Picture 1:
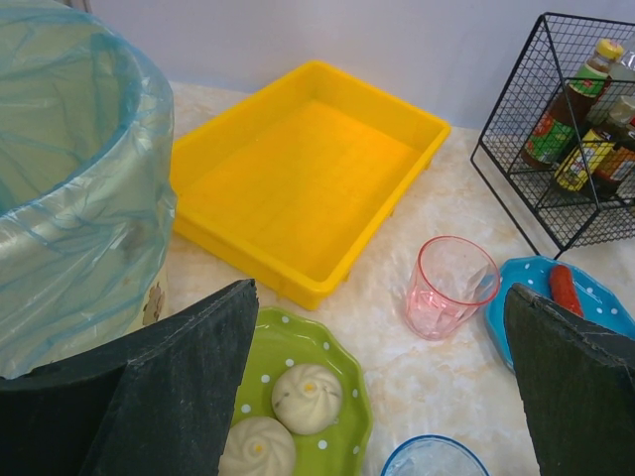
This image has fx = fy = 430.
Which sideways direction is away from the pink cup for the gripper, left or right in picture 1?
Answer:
left
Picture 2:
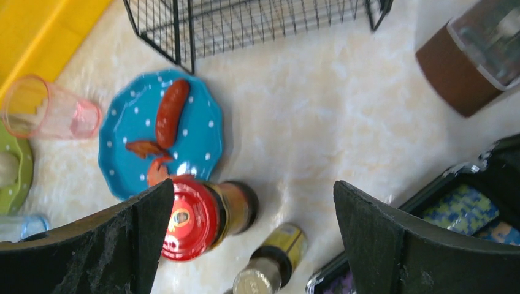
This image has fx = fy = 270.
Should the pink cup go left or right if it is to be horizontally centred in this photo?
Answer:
right
